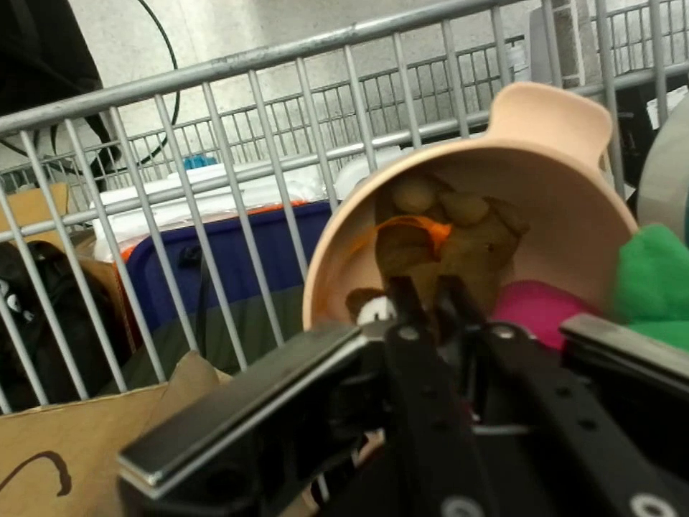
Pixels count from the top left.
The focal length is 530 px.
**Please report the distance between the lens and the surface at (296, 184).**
62.0 centimetres

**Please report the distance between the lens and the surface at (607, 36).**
20.5 centimetres

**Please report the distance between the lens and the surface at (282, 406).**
10.1 centimetres

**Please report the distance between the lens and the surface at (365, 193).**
16.7 centimetres

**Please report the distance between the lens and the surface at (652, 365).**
11.3 centimetres

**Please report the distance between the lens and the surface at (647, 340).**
12.1 centimetres

